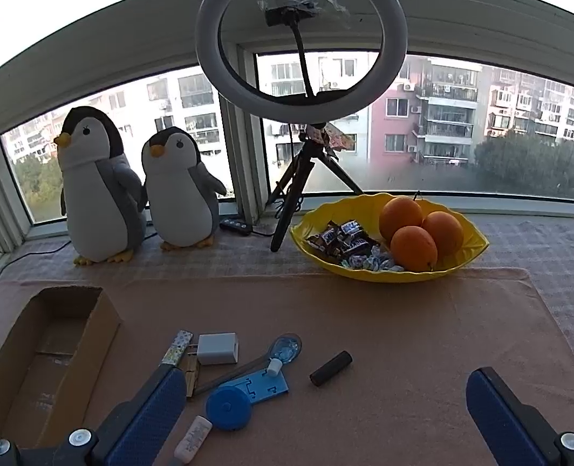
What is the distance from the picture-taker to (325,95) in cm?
42.8

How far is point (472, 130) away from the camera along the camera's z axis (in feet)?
1.815

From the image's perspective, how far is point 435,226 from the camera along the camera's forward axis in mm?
475

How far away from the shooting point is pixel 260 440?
29.3 centimetres

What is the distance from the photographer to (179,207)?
0.551 m

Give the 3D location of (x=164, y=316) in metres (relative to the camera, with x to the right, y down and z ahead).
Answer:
(-0.182, 0.117, 0.458)

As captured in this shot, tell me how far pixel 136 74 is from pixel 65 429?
554 mm

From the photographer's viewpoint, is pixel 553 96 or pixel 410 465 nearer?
pixel 410 465

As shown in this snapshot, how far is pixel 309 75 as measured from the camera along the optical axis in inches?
21.33

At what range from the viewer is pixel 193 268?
550 mm

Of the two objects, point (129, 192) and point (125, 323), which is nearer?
point (125, 323)

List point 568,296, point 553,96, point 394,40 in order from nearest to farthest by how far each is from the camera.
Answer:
1. point 394,40
2. point 568,296
3. point 553,96

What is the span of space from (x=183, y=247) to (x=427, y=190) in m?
0.492

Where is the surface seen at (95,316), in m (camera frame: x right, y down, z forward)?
(-0.260, 0.102, 0.385)

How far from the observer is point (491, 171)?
59.4 cm

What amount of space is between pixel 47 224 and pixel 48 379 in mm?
542

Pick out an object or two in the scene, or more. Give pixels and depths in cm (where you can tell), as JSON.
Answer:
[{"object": "magnifier-like clear disc", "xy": [285, 347]}, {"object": "blue flat card", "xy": [264, 383], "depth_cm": 34.5}, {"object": "tripod", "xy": [299, 31], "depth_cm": 42.4}, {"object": "yellow bowl", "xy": [468, 248], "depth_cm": 46.4}, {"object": "short black cylinder", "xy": [330, 367], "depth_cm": 34.6}]

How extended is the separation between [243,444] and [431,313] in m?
0.293
